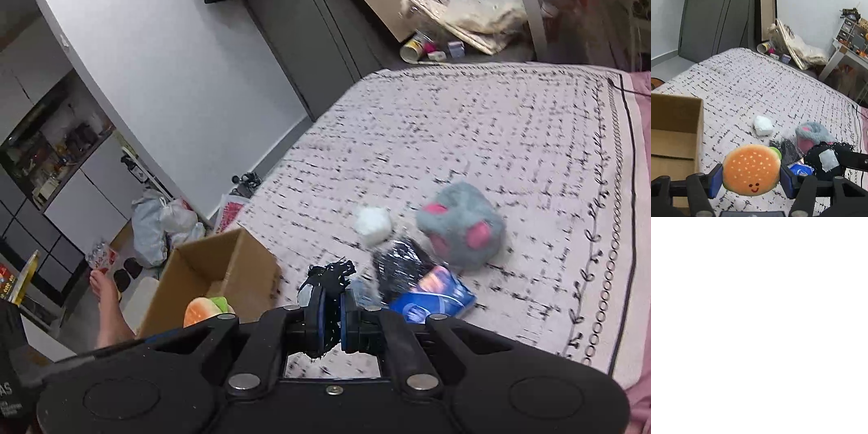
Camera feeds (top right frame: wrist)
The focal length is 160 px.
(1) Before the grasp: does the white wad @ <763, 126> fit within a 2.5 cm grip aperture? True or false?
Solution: False.
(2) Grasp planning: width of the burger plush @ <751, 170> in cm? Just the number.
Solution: 4.8
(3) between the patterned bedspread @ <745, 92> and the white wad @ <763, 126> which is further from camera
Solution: patterned bedspread
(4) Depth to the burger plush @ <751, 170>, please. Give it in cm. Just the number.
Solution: 13.0
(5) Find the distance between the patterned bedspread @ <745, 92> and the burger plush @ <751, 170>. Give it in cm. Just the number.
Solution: 38.1
